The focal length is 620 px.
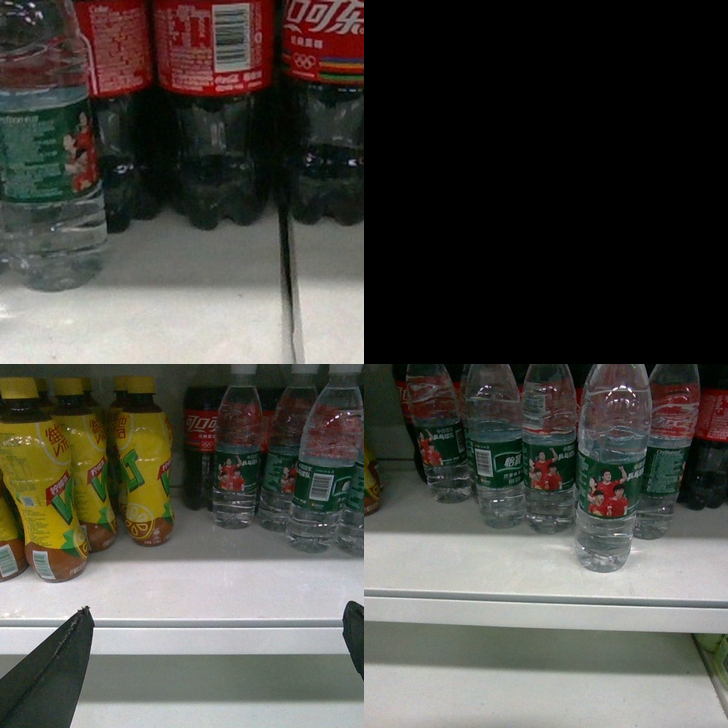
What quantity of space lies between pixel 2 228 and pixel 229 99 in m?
0.165

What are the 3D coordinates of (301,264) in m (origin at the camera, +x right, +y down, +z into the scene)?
(0.078, 0.054, 0.399)

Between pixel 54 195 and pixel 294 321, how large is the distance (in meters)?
0.158

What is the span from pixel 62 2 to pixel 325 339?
0.230m

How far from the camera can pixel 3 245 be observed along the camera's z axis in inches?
15.95

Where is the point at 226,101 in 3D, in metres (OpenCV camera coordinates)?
(0.030, -0.052, 0.414)

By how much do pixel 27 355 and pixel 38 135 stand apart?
12.1cm

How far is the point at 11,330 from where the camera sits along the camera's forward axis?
36.4 centimetres

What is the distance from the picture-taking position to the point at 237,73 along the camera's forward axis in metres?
0.405

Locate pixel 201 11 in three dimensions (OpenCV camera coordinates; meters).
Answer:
(0.013, -0.102, 0.389)

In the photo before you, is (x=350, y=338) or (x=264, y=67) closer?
(x=350, y=338)

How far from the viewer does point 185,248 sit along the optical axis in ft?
1.433

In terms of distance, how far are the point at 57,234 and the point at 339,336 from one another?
17.8 cm

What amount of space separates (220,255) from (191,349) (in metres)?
0.101

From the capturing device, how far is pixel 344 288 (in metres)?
0.368

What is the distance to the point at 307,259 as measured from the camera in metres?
0.403

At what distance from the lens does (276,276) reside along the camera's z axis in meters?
0.400

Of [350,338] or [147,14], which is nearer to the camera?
[350,338]

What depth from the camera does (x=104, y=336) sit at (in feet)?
1.163

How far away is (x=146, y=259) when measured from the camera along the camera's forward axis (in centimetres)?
42.6
